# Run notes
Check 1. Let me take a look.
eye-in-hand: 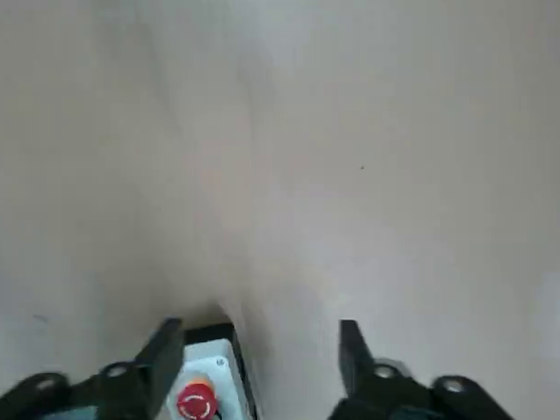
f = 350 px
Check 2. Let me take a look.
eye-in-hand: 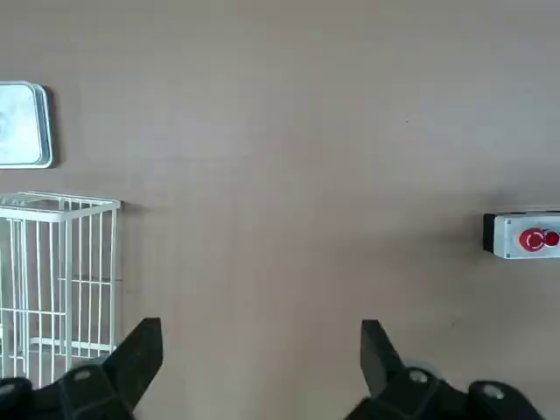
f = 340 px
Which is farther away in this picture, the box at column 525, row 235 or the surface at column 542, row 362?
surface at column 542, row 362
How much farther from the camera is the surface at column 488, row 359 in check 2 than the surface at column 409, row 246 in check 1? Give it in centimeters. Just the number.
27.7
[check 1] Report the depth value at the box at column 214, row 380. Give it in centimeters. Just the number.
34.3
